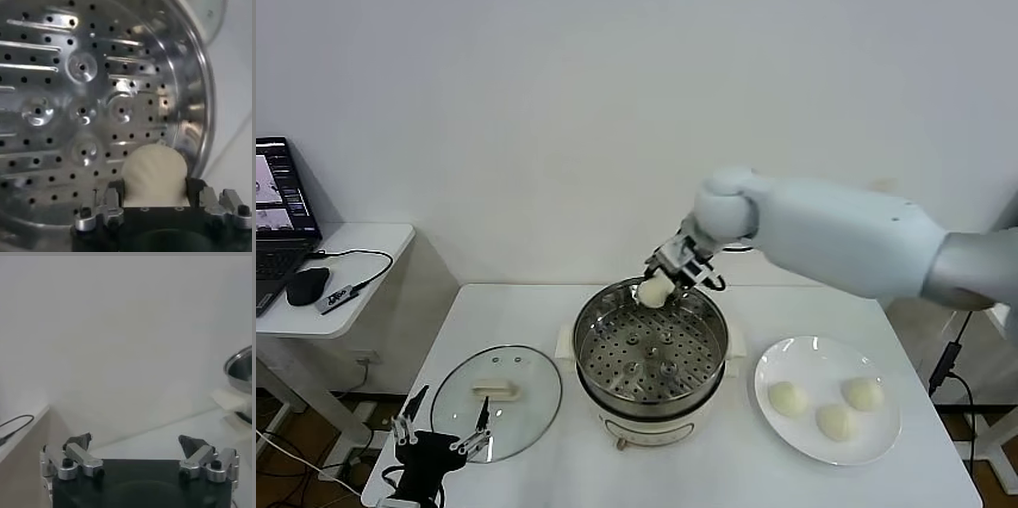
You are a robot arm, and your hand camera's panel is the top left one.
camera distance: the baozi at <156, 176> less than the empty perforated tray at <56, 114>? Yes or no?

yes

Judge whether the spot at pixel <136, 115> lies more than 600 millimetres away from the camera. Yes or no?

no

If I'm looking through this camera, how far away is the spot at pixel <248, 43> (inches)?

approximately 23.7 inches

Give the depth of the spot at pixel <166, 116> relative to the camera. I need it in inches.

approximately 13.6 inches

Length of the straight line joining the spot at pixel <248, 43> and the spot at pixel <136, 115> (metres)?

approximately 0.452 metres

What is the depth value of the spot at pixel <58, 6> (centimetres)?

approximately 28.8 centimetres

